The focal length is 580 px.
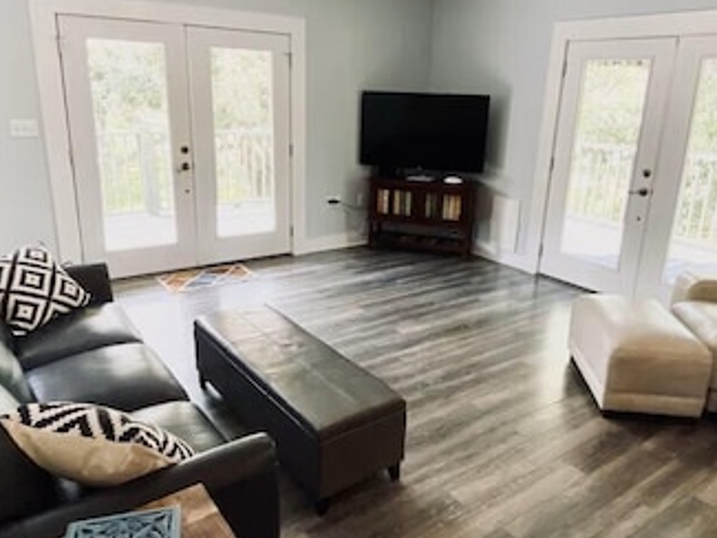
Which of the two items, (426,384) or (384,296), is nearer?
(426,384)

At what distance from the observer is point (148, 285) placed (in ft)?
14.9

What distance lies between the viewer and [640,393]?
2791 mm

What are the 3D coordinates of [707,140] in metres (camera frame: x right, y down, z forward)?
(2.28, -0.85, 3.69)

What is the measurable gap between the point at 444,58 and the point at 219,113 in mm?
2282

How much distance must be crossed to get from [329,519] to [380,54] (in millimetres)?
4363

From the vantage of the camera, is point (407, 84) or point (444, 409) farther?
point (407, 84)

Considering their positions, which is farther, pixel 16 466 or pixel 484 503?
pixel 484 503

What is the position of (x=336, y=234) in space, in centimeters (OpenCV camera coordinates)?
(-20, -34, 563)

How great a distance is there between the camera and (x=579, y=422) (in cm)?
282

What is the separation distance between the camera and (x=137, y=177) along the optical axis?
4517mm

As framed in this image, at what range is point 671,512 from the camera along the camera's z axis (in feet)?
7.36

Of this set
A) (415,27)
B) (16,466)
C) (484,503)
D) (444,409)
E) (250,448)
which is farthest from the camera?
(415,27)

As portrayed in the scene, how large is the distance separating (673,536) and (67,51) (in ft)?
14.5

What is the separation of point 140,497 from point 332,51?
448cm

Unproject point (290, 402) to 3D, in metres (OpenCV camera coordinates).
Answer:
(-0.26, 0.50, 2.21)

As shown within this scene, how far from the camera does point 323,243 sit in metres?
5.56

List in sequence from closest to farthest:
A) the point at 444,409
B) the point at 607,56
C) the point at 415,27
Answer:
the point at 444,409, the point at 607,56, the point at 415,27

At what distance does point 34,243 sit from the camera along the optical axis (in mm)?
4212

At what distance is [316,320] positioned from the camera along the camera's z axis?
3.95m

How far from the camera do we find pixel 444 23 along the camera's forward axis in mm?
5477

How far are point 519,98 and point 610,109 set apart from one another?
861 mm

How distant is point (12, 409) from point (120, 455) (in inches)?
19.1
